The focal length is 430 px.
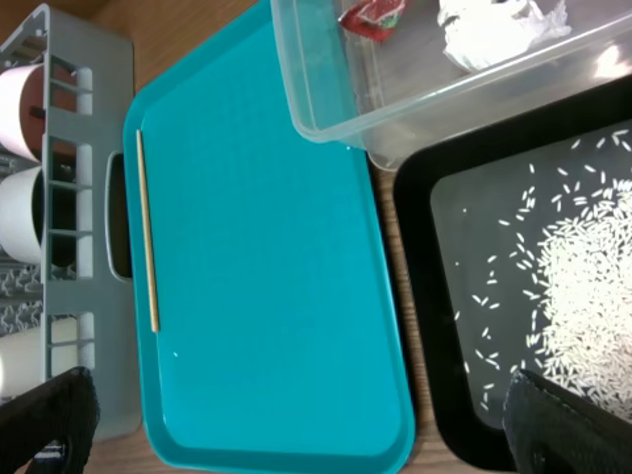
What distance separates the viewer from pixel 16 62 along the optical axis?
55.8 cm

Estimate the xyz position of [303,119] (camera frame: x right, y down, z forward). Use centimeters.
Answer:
(-0.7, -6.5, 23.5)

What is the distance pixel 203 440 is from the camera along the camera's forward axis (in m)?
0.403

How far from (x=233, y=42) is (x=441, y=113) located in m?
0.283

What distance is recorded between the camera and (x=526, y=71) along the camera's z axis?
18.8 cm

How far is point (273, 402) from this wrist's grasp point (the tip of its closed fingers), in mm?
287

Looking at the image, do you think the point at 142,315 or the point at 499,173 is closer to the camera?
the point at 499,173

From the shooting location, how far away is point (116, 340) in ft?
1.512

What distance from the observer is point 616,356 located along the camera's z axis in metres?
0.234

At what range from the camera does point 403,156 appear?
277 mm

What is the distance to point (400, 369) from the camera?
0.290 m

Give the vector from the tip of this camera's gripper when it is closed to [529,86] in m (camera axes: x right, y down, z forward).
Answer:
(0.105, -0.106, 0.109)

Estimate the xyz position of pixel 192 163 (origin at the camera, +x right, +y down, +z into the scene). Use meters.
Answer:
(-0.132, -0.078, 0.451)

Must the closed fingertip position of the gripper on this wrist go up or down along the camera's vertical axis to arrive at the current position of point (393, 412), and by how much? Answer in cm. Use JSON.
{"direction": "down", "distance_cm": 8.8}

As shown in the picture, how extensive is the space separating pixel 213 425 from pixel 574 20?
1.377 ft

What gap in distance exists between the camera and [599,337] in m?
0.239

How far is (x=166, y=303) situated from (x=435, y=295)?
0.970ft

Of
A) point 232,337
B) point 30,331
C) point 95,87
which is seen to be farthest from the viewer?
point 95,87

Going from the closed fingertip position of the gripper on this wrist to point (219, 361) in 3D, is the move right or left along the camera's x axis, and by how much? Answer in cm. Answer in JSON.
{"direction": "left", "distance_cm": 8.8}

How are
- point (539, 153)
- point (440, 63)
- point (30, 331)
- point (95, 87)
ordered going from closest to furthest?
point (539, 153), point (440, 63), point (30, 331), point (95, 87)

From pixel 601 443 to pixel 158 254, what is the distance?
18.05 inches

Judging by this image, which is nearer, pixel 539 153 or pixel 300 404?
pixel 539 153

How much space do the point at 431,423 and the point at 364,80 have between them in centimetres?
25.2

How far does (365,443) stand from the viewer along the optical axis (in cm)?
31.0

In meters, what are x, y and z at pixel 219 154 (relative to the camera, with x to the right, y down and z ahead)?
(-0.098, -0.083, 0.429)

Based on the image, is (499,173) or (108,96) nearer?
(499,173)

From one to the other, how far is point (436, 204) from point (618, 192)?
10.2cm
